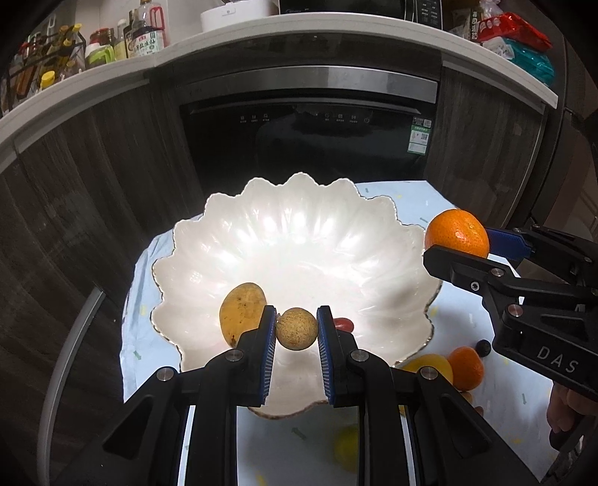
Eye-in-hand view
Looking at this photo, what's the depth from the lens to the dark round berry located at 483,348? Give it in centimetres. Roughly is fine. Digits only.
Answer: 17
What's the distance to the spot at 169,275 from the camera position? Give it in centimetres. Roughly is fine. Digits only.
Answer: 21
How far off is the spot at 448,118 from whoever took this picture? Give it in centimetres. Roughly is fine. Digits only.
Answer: 34
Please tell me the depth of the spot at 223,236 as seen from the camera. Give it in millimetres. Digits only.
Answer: 273
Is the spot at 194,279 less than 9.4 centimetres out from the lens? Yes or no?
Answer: no
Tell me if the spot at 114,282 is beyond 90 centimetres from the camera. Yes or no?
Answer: no
